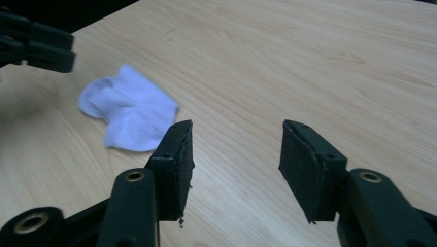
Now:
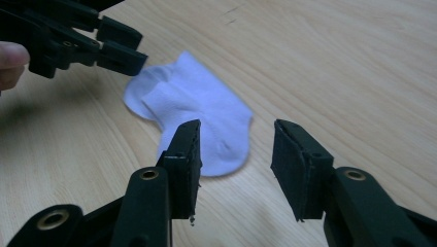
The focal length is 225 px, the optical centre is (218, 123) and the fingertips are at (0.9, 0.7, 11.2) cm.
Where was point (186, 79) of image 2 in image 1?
[126, 84]
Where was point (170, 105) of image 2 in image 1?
[113, 103]
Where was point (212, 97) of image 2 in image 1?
[147, 96]
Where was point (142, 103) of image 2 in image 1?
[91, 104]
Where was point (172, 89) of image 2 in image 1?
[115, 92]
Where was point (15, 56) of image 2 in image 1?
out of view
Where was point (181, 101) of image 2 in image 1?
[122, 100]
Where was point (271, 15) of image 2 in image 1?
[200, 33]
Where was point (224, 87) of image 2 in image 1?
[157, 88]
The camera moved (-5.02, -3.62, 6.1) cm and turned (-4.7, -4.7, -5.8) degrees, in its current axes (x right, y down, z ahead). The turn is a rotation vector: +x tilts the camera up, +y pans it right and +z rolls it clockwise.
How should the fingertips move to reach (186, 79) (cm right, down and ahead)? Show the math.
Match in image 1: (126, 84)
Lens distortion: small
With the camera's turn undone = (126, 84) rotated by (4.7, 4.7, 5.8) degrees = (151, 58)
Parallax in x = 151 − 186 = -35 px
Pixels from centre = 151 − 218 = -67 px
Depth = (focal length × move right − pixels from centre × move ahead) / parallax = (225 × (-5.02) − (-67) × 6.1) / (-35) = (-1129.5 − (-408.7)) / (-35) = -720.8 / (-35) = 20.6 cm
Right of the camera = (x − centre x) × depth / focal length = (186 − 218) × 20.6 / 225 = -2.9 cm
Down from the camera = (y − centre y) × depth / focal length = (79 − 123) × 20.6 / 225 = -4.0 cm
Offset = (right, down, depth) − fingertips = (-2.9, -4.0, 20.6) − (0.9, 0.7, 11.2) = (-3.8, -4.7, 9.4) cm
Between the fingers? no
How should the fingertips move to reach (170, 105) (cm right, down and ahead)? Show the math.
Match in image 1: (113, 103)
Lens distortion: small
With the camera's turn undone = (113, 103) rotated by (4.7, 4.7, 5.8) degrees = (137, 76)
Parallax in x = 137 − 170 = -33 px
Pixels from centre = 137 − 218 = -81 px
Depth = (focal length × move right − pixels from centre × move ahead) / parallax = (225 × (-5.02) − (-81) × 6.1) / (-33) = (-1129.5 − (-494.1)) / (-33) = -635.4 / (-33) = 19.3 cm
Right of the camera = (x − centre x) × depth / focal length = (170 − 218) × 19.3 / 225 = -4.1 cm
Down from the camera = (y − centre y) × depth / focal length = (105 − 123) × 19.3 / 225 = -1.5 cm
Offset = (right, down, depth) − fingertips = (-4.1, -1.5, 19.3) − (0.9, 0.7, 11.2) = (-5.0, -2.2, 8.1) cm
Between the fingers? no
